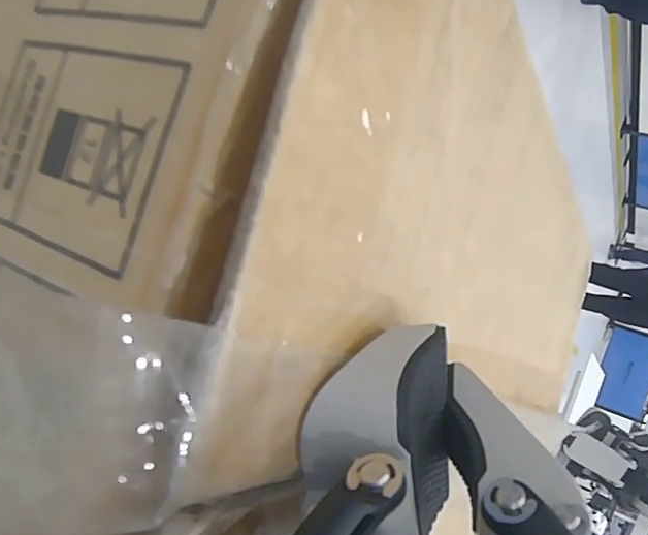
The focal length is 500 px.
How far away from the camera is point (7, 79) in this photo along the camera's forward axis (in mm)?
111

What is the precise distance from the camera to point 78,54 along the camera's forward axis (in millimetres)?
99

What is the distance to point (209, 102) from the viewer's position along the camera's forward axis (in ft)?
0.257

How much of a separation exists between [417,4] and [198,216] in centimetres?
5.7

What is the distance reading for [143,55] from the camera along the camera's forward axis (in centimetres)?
8.9

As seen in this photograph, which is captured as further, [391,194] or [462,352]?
[462,352]

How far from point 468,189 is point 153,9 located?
8.0 centimetres

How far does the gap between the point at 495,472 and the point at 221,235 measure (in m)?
0.062

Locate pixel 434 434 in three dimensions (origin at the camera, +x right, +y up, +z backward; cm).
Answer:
(2.4, -3.6, -10.3)

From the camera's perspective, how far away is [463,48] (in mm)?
113

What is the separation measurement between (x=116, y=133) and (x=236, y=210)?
0.024 metres

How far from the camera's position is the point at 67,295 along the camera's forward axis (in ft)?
0.281

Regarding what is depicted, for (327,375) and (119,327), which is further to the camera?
(327,375)

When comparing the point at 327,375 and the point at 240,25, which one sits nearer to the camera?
the point at 240,25

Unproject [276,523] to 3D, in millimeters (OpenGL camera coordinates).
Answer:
(-10, -50, -93)

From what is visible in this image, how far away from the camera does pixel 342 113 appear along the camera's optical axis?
0.088 m

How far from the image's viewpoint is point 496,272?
16.6 centimetres
